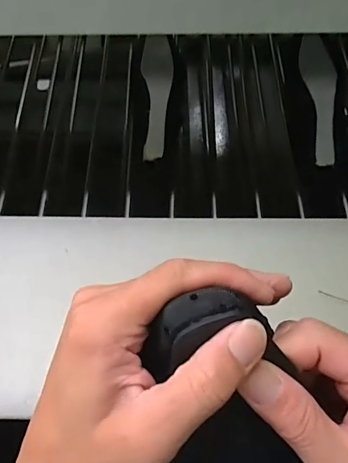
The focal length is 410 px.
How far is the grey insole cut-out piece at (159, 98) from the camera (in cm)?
63.6
